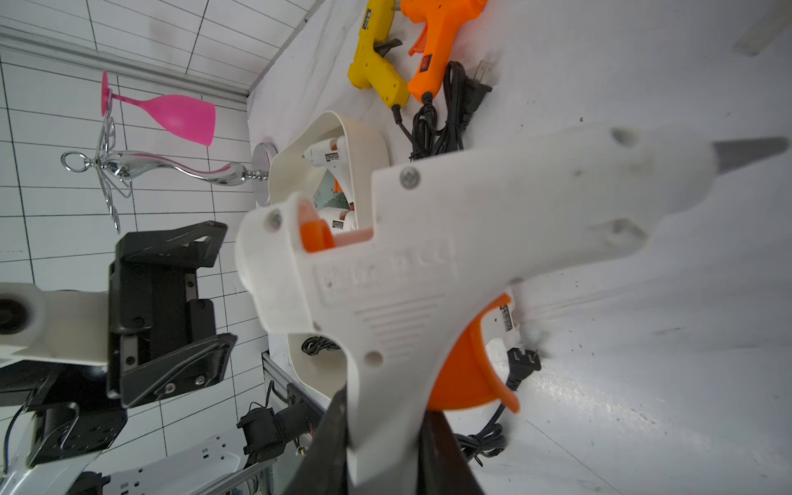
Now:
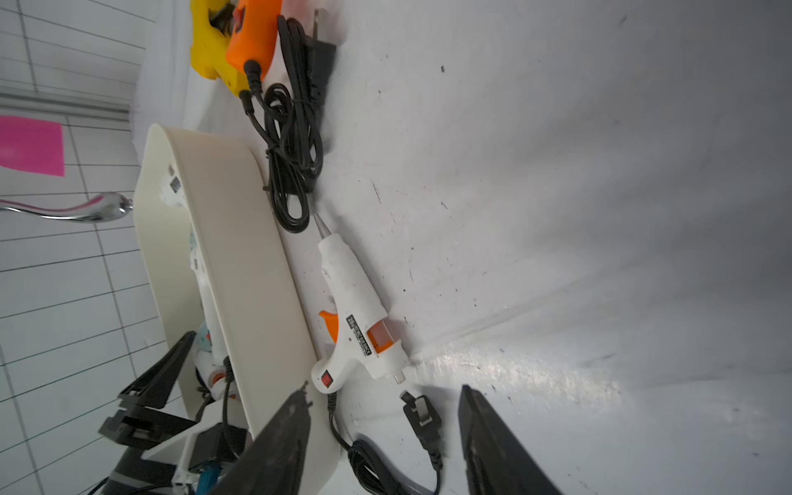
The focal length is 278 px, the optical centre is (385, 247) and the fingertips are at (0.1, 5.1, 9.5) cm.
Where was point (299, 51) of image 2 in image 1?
[461, 87]
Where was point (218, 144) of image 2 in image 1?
[367, 132]
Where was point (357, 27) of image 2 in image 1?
[511, 76]
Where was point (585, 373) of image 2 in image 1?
[657, 338]
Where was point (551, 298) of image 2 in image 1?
[643, 286]
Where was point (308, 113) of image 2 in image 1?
[458, 131]
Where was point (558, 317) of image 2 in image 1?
[643, 300]
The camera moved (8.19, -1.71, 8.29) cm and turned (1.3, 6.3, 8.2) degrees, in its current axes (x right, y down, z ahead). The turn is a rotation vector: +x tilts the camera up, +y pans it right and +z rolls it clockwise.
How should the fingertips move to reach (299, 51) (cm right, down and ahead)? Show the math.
In image 1: (461, 87)
Lens distortion: small
Corrected for the turn = (461, 87) rotated by (-1.3, -6.3, -8.2) degrees = (406, 91)
Disparity in x = 406 − 299 = 107 px
Pixels from centre = 406 − 385 = 21 px
Depth = (focal length × move right − pixels from centre × move ahead) / disparity = (278 × 8.19 − 21 × 8.29) / 107 = (2276.82 − 174.09) / 107 = 2102.73 / 107 = 19.7 cm
Right of the camera ≈ -6.1 cm
Down from the camera ≈ -13.0 cm
From the fingertips = (right, down, depth) − fingertips = (-6.1, -13.0, 19.7) − (0.1, 5.1, 9.5) = (-6.2, -18.1, 10.2) cm
Between the fingers? no
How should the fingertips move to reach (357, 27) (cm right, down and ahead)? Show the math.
In image 1: (511, 76)
Lens distortion: small
Corrected for the turn = (511, 76) rotated by (-1.3, -6.3, -8.2) degrees = (451, 77)
Disparity in x = 451 − 357 = 94 px
Pixels from centre = 451 − 385 = 66 px
Depth = (focal length × move right − pixels from centre × move ahead) / disparity = (278 × 8.19 − 66 × 8.29) / 94 = (2276.82 − 547.14) / 94 = 1729.68 / 94 = 18.4 cm
Right of the camera ≈ -1.8 cm
Down from the camera ≈ -13.6 cm
From the fingertips = (right, down, depth) − fingertips = (-1.8, -13.6, 18.4) − (0.1, 5.1, 9.5) = (-1.9, -18.7, 8.9) cm
Between the fingers? no
